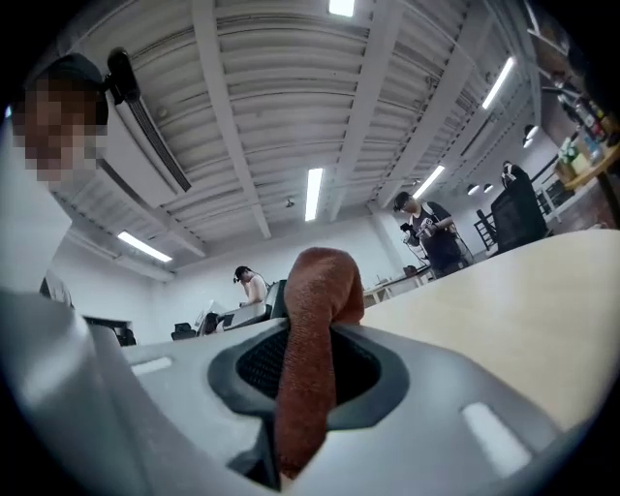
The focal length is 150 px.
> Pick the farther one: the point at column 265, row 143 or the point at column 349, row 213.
point at column 349, row 213
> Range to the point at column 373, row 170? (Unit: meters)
3.04
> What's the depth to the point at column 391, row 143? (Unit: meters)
2.38
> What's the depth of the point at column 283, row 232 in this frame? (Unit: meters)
3.83
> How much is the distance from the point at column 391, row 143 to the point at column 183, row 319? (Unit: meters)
6.23
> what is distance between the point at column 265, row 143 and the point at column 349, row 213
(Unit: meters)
3.06
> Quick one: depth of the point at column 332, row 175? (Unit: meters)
2.87
